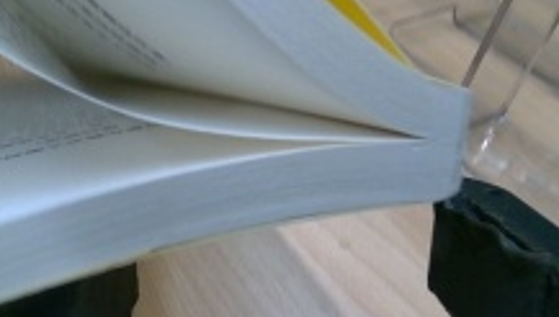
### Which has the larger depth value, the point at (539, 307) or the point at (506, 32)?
the point at (506, 32)

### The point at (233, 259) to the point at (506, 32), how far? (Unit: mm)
139 millimeters

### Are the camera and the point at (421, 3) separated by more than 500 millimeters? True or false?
false

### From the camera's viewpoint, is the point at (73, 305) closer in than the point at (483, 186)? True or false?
true

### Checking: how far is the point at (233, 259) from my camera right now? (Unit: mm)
202 millimeters

